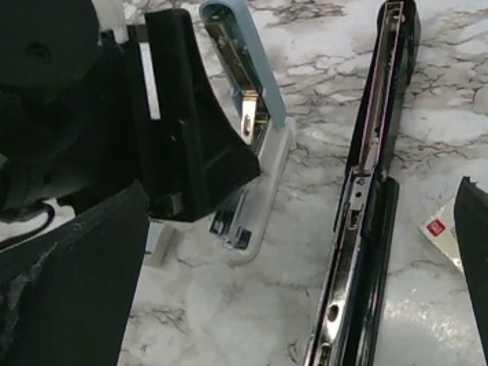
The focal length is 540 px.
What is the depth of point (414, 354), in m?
0.294
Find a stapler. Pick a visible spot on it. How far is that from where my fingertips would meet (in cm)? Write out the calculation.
Where the fingertips would meet: at (299, 203), depth ≈ 14.9 cm
Stapler: at (352, 267), depth ≈ 30.4 cm
Ahead = object depth − fingertip depth = 30.4 − 14.9 = 15.5 cm
Right of the fingertips ≈ 2.4 cm
Down from the fingertips ≈ 5.7 cm
Total distance = √(ahead² + right² + down²) = √(15.5² + 2.4² + 5.7²) = 16.7 cm
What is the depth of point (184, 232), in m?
0.394
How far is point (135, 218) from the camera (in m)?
0.139
